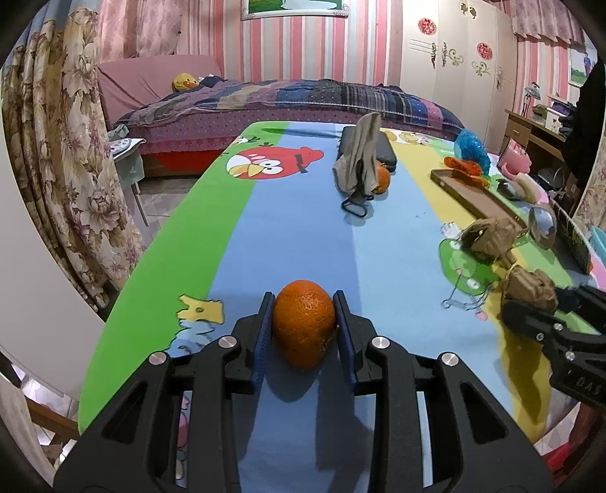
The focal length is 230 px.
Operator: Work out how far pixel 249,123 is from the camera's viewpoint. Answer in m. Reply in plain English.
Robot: Along the camera's viewing axis, pixel 249,123 is 1.063 m out.
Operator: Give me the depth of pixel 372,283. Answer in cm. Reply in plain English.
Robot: Pixel 372,283 appears at a camera distance of 14.7 cm.
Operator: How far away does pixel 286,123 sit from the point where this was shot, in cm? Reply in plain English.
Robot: Relative to the camera, pixel 286,123 sits at a depth of 44.6 cm.
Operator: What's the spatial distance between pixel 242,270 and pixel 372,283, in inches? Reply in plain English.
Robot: In the real scene, pixel 242,270 and pixel 372,283 are separated by 3.4 in, point to point.
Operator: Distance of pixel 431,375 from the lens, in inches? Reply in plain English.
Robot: The distance from the camera to pixel 431,375 is 2.4 in.
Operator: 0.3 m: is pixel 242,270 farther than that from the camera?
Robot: no
